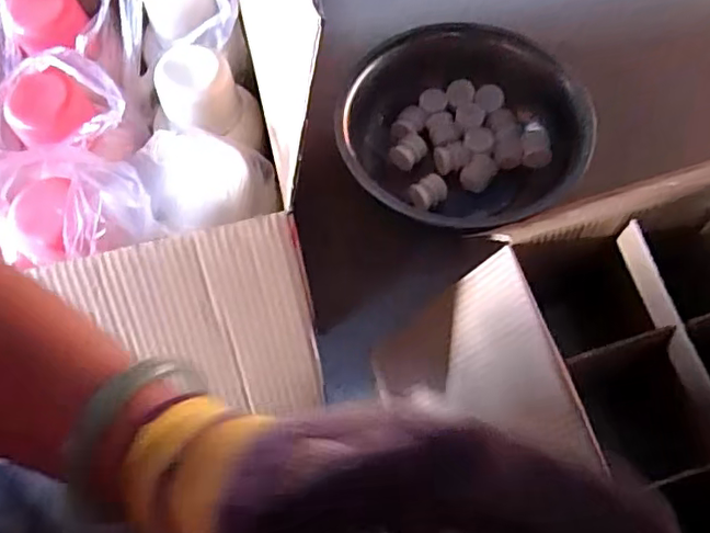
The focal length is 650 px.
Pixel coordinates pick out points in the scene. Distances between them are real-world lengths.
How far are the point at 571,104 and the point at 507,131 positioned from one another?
9.1cm

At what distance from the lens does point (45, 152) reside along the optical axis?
634mm

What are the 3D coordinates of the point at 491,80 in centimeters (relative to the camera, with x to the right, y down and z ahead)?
(19.7, -26.8, 93.9)

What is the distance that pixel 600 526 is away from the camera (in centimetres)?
20.3

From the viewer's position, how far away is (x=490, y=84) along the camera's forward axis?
94.2 centimetres

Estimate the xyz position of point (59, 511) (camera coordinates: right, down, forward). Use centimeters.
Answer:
(-15.4, 12.8, 33.8)

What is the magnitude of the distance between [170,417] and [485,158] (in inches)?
30.20

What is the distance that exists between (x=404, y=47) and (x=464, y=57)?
86mm

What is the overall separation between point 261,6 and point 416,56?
26.2cm

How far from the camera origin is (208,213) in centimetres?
58.4

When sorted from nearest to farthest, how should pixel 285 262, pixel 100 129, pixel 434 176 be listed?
pixel 285 262 → pixel 100 129 → pixel 434 176

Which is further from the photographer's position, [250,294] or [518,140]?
[518,140]

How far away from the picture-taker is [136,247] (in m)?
0.556

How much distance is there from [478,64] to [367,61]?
159mm

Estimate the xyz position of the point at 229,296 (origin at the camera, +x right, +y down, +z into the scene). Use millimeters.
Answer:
(-112, 27, 580)

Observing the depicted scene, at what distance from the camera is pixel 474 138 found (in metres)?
0.938

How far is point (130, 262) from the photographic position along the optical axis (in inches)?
22.15

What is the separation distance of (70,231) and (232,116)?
22.3 cm

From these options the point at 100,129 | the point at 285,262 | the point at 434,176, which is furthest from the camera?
the point at 434,176

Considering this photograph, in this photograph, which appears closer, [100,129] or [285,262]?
[285,262]

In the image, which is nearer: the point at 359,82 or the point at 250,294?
the point at 250,294

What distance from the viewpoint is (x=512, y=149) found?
3.004 feet

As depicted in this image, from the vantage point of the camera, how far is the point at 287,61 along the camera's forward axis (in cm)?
109.3
